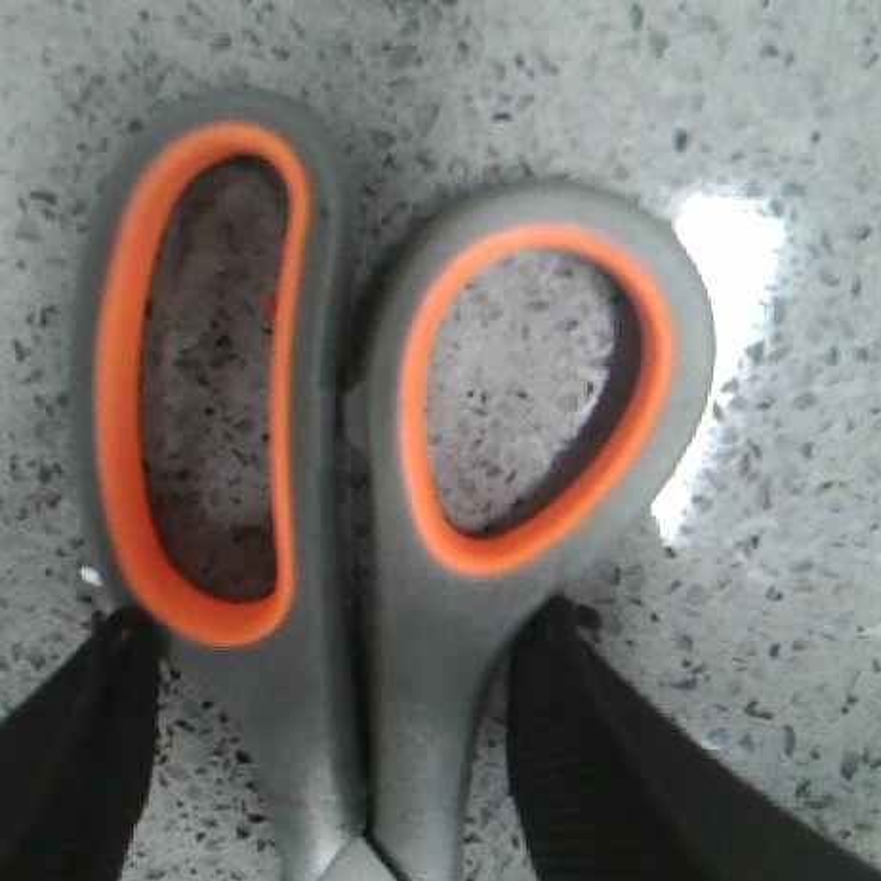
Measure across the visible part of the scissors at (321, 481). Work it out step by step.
True size ≈ 6.2 cm
Edge pixels: (83, 362), (550, 596)
Size in pixels = √((550 − 83)² + (596 − 362)²) = 522 px
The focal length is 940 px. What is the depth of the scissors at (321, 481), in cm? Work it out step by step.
Distance = focal length × true size ÷ size in pixels = 940 × 6.2 ÷ 522 = 11.2 cm
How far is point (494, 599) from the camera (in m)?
0.112
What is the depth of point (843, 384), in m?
0.113
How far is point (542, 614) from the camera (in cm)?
11.4
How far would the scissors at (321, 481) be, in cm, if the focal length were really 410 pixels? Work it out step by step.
Distance = focal length × true size ÷ size in pixels = 410 × 6.2 ÷ 522 = 4.9 cm
